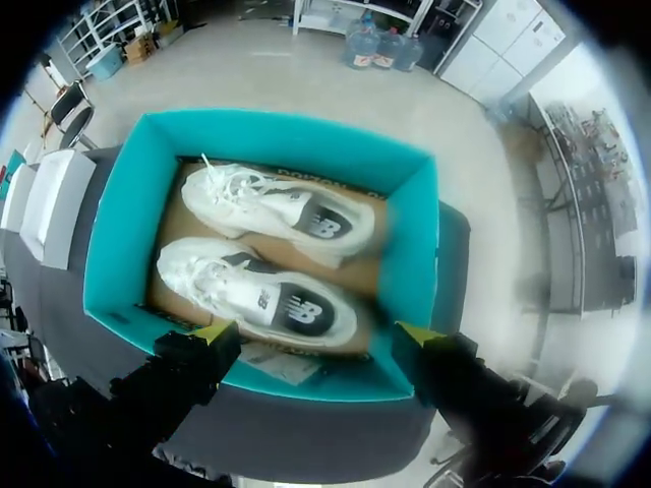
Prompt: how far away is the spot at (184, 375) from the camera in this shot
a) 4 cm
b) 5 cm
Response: b

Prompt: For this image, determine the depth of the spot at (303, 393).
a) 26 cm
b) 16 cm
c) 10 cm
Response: b

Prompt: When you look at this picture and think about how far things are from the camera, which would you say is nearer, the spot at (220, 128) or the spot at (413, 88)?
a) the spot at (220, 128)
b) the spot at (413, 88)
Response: a

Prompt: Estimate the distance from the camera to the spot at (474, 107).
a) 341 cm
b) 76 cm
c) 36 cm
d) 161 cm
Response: d

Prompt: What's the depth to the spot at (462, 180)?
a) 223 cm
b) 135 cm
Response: b

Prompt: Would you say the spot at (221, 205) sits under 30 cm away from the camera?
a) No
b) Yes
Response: b

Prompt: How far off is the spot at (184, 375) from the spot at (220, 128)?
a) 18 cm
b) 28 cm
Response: b

